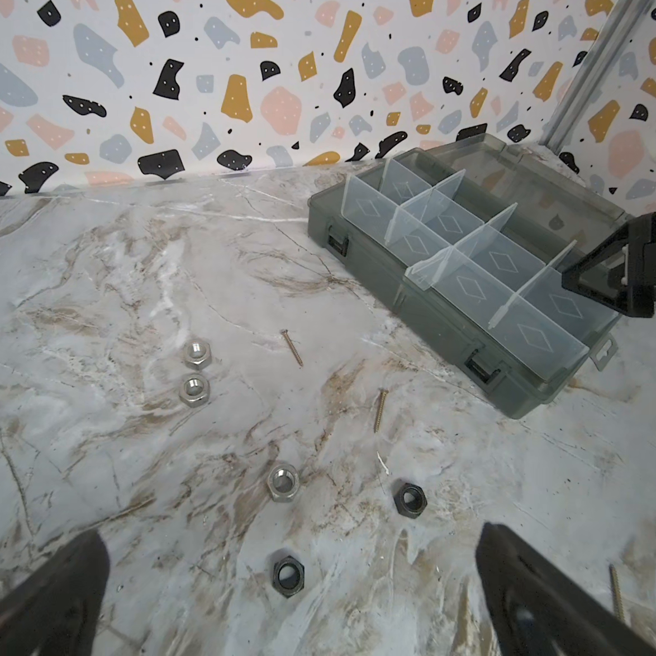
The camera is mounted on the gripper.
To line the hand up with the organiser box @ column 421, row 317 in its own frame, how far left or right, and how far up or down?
Right 0.128 meters, then down 0.061 meters
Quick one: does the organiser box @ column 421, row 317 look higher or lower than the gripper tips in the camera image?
Higher
